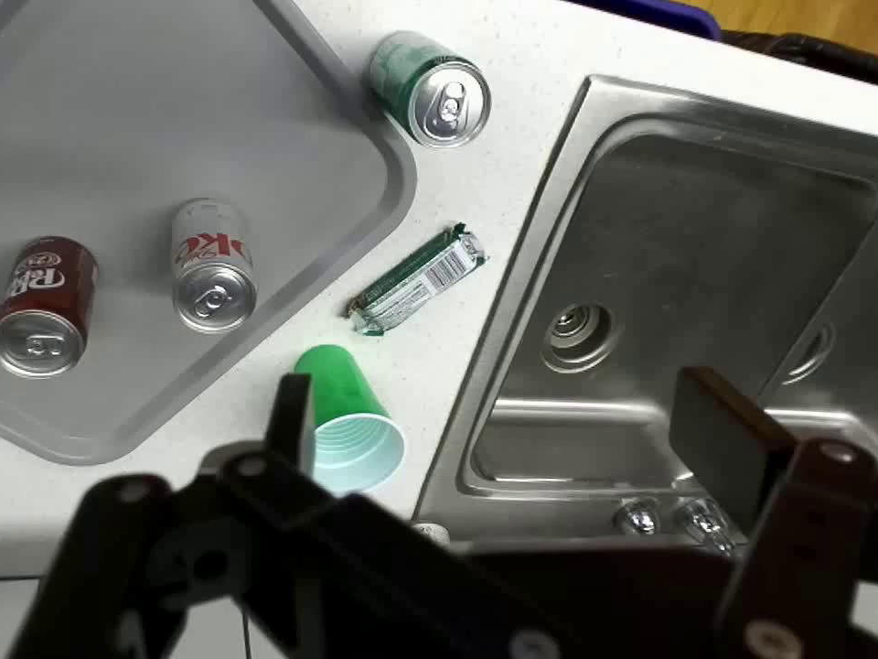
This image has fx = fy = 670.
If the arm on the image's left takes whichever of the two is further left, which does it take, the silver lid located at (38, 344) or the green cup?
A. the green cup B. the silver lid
B
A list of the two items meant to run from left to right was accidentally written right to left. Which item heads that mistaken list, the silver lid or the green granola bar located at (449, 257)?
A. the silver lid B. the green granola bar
B
